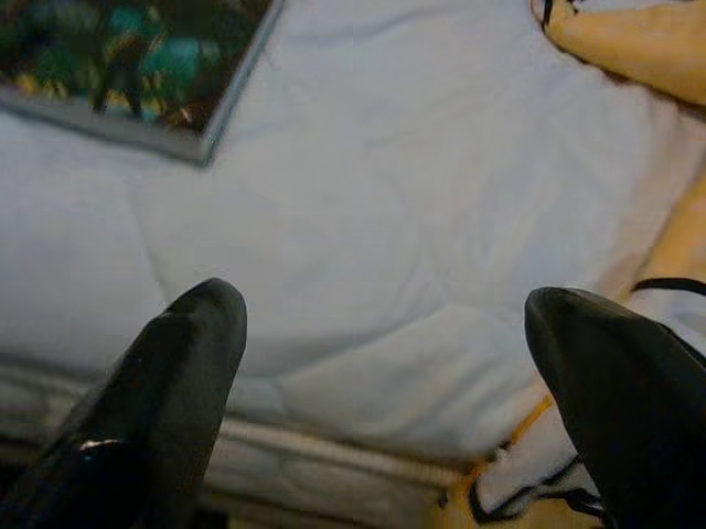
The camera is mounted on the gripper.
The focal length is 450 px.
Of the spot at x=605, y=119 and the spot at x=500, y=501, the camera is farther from the spot at x=605, y=119.
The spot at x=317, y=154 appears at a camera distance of 22 centimeters.
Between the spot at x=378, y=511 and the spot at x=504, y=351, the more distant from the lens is the spot at x=378, y=511.
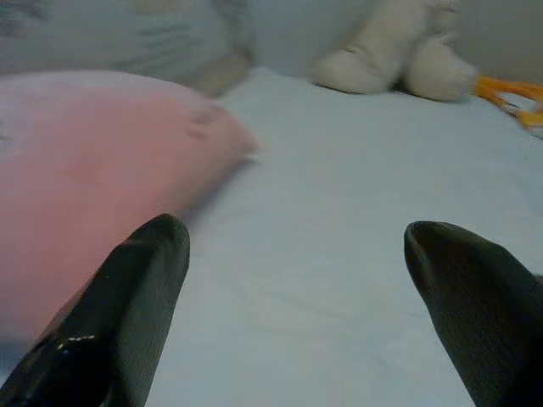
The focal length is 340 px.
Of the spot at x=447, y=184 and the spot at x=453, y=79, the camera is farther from the spot at x=453, y=79.
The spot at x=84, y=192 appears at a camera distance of 24 centimeters.
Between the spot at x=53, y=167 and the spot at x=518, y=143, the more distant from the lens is the spot at x=518, y=143.
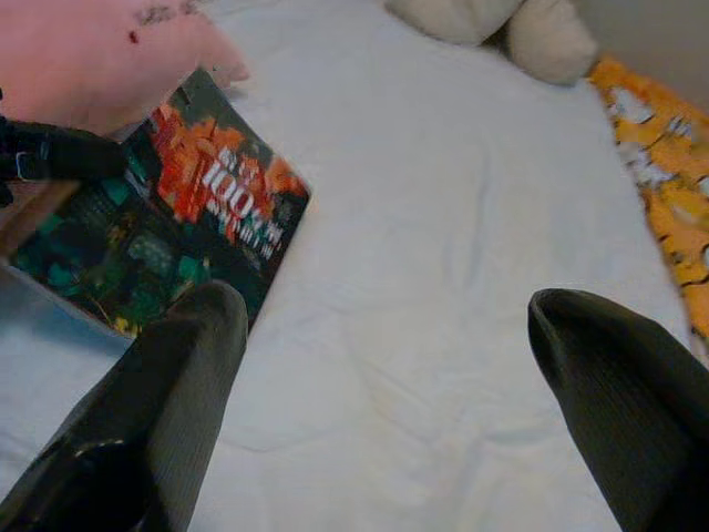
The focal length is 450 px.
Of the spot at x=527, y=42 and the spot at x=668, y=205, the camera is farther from the spot at x=527, y=42.
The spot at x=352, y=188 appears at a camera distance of 48 centimeters.
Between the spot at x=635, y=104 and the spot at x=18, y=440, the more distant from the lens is the spot at x=635, y=104.
